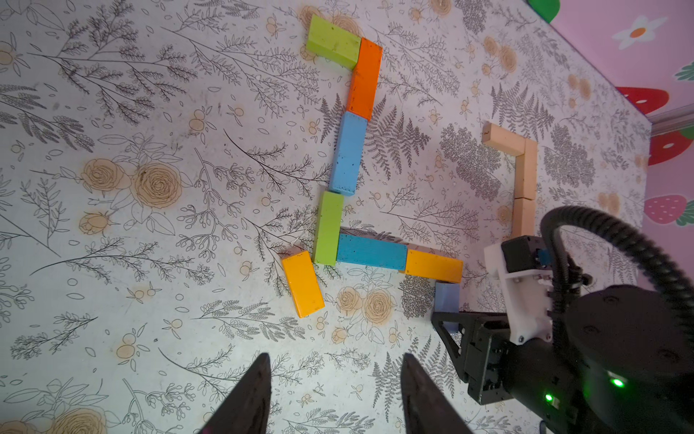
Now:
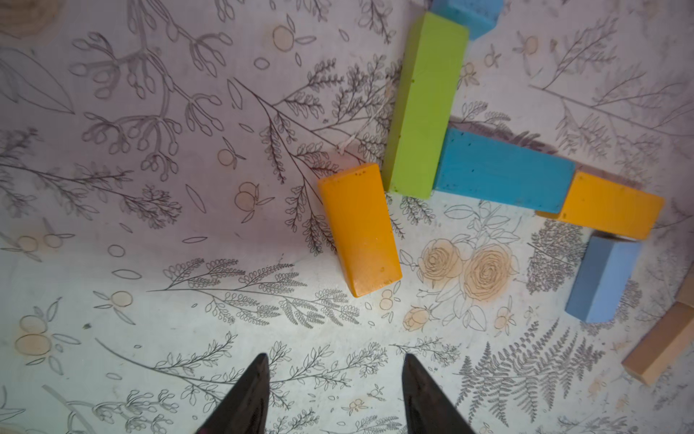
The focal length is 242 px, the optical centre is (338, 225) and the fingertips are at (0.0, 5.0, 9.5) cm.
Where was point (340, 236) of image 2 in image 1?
[293, 287]
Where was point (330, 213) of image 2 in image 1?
[287, 275]
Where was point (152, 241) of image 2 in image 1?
[197, 291]
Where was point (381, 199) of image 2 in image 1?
[311, 266]
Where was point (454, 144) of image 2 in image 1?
[343, 240]
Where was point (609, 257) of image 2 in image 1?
[443, 293]
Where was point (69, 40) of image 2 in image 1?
[179, 208]
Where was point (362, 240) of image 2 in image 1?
[302, 286]
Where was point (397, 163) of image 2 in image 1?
[317, 249]
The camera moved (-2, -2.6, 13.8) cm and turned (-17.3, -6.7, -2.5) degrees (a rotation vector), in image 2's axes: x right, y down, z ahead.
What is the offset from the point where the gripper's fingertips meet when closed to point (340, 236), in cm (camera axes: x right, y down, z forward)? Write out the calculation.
Match in image 1: (293, 287)
Lens distortion: small, but non-square pixels can throw off triangulation
Depth by eye: about 11.7 cm
Right of the camera = (x - centre x) * depth / focal length = (340 - 338) * 11.7 / 242 = 0.1 cm
Down from the camera = (y - centre y) * depth / focal length = (236 - 225) * 11.7 / 242 = 0.5 cm
From the fingertips = (right, down, depth) - fingertips = (0.1, 0.5, 11.7) - (0.0, 5.0, 9.5) = (0.1, -4.5, 2.2) cm
Between the fingers? no
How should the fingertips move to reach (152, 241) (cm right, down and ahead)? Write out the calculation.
Match in image 1: (197, 291)
Lens distortion: small
Corrected for the turn = (197, 291) rotated by (17.3, 6.7, 2.5) degrees = (235, 210)
Parallax in x = 235 - 152 = 83 px
Pixels from centre = 235 - 338 = -103 px
Depth = (focal length * move right - pixels from centre * move ahead) / parallax = (242 * (-2) - (-103) * 13.8) / 83 = (-484 - (-1421.4)) / 83 = 937.4 / 83 = 11.3 cm
Right of the camera = (x - centre x) * depth / focal length = (152 - 338) * 11.3 / 242 = -8.7 cm
Down from the camera = (y - centre y) * depth / focal length = (241 - 225) * 11.3 / 242 = 0.7 cm
From the fingertips = (right, down, depth) - fingertips = (-8.7, 0.7, 11.3) - (0.0, 5.0, 9.5) = (-8.7, -4.3, 1.8) cm
Between the fingers? no
